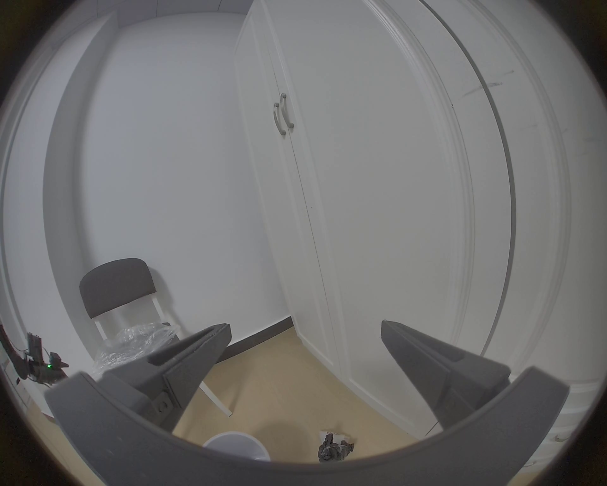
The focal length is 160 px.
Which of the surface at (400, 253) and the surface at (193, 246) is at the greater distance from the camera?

surface at (193, 246)

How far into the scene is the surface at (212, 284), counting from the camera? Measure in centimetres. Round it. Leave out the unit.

84

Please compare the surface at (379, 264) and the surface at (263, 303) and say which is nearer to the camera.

surface at (379, 264)

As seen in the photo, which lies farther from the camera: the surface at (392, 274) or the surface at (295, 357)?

surface at (295, 357)

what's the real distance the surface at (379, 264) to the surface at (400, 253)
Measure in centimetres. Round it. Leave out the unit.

5

